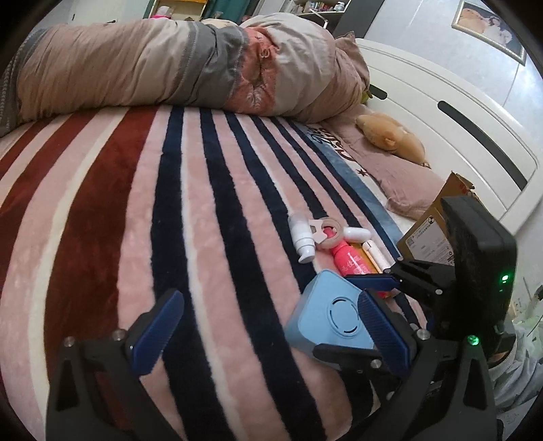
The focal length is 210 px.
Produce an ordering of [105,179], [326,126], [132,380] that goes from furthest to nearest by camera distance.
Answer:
[326,126]
[105,179]
[132,380]

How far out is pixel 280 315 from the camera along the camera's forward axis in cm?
17.5

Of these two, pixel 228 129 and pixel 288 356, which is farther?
pixel 228 129

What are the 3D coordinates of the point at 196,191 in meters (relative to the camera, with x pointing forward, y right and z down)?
(0.242, -0.091, -0.047)

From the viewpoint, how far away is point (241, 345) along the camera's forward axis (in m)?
0.14

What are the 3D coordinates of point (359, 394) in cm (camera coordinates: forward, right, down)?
(13.8, 8.5, 15.8)

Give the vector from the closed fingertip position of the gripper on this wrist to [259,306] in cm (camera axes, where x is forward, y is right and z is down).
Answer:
(4.3, -1.0, 3.2)

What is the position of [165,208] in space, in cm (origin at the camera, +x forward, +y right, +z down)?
(20.5, -11.4, -2.3)

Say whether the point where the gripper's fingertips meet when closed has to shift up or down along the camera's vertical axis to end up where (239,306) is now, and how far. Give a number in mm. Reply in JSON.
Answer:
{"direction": "down", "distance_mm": 31}

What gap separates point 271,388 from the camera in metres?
0.13

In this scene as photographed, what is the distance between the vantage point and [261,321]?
0.16m

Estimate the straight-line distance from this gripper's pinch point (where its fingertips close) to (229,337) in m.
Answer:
0.06

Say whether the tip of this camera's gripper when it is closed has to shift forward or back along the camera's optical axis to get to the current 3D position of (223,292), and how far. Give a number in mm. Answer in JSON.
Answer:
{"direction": "forward", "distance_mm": 40}

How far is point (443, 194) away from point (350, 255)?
0.611 feet

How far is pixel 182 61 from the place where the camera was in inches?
11.89

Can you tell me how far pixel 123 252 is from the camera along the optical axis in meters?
0.15

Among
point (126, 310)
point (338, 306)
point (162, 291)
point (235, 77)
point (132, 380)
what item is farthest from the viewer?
point (235, 77)

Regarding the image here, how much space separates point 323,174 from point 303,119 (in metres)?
0.33

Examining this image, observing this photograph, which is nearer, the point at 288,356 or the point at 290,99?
the point at 288,356

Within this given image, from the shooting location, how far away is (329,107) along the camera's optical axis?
56.8cm

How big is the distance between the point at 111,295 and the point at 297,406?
0.17 metres

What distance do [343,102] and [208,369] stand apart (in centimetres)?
72.7

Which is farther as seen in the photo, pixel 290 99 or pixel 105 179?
pixel 290 99

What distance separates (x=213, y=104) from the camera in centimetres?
44.4

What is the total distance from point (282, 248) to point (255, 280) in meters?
0.05

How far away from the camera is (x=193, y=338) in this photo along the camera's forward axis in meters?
0.13

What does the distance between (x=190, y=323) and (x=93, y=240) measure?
123 mm
